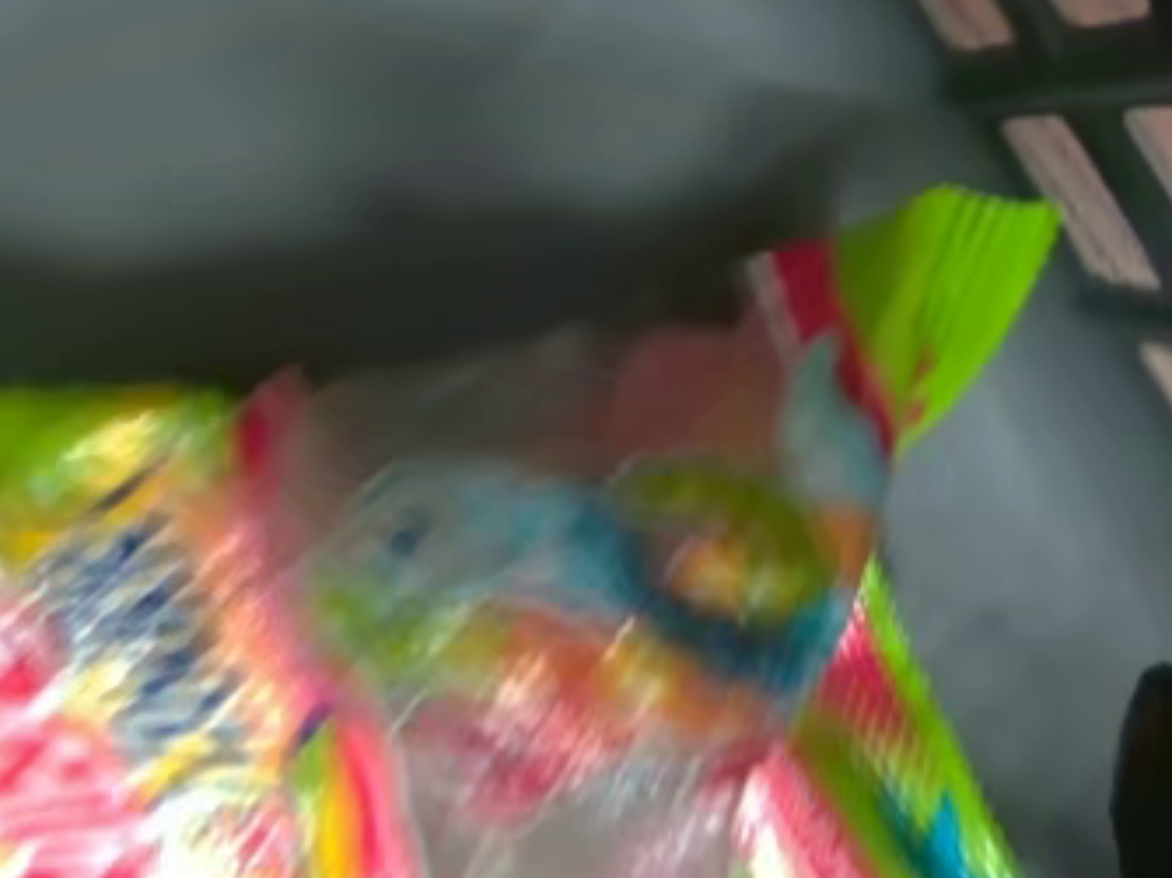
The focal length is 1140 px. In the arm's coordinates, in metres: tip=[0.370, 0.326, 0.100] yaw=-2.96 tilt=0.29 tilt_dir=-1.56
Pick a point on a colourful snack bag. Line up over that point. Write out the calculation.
Colourful snack bag: pixel (432, 606)
Where the gripper would land: (481, 546)
Offset right in the picture ≈ -0.005 m
Offset up in the picture ≈ -0.007 m
Picture right, in the arm's axes = (cos(yaw), sin(yaw)) = (cos(-2.96), sin(-2.96)) = (-0.984, -0.181)
Picture up, in the arm's axes = (-sin(yaw), cos(yaw)) = (0.181, -0.984)
Move = offset right × picture right + offset up × picture up = -0.005 × (-0.984, -0.181) + (-0.007) × (0.181, -0.984) = (0.004, 0.008) m
Target = tip + move = (0.370, 0.326) + (0.004, 0.008) = (0.374, 0.334) m
Length of the move = √(0.004² + 0.008²) = 0.009 m
Lined up already (within 0.02 m)? 0.009 < 0.02, so yes
